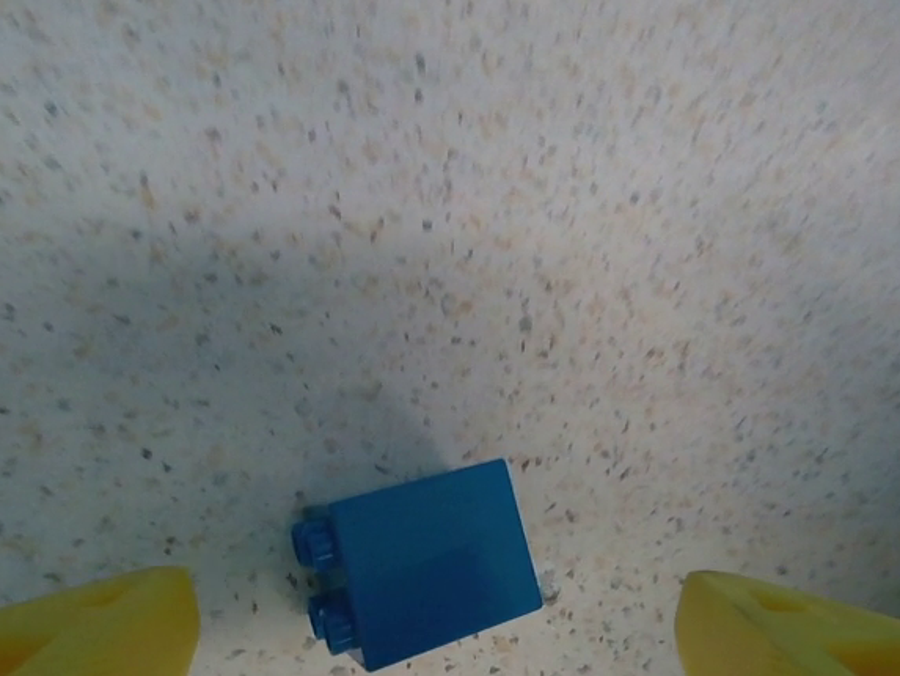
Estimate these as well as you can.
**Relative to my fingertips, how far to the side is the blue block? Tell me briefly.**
From here, 0.3cm left.

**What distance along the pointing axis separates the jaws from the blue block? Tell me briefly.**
The blue block is 2.2cm ahead.

